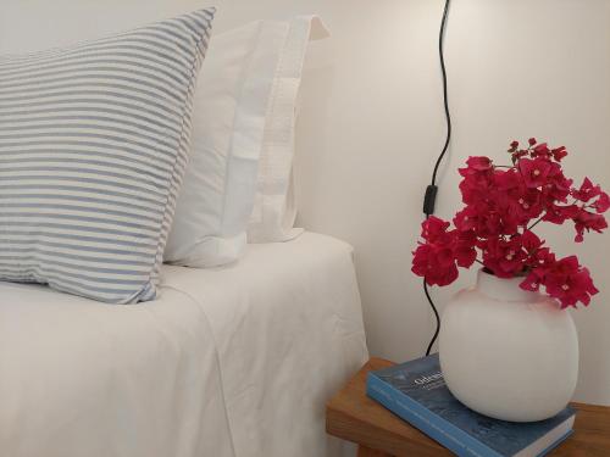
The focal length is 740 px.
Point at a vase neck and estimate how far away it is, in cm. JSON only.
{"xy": [503, 288], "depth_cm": 103.0}
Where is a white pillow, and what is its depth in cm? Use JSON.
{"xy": [225, 145], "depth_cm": 123.8}
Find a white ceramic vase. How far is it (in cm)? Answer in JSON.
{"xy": [509, 351], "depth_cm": 98.9}
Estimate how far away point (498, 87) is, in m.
1.360
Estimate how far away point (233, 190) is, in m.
1.232
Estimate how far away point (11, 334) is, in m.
0.869
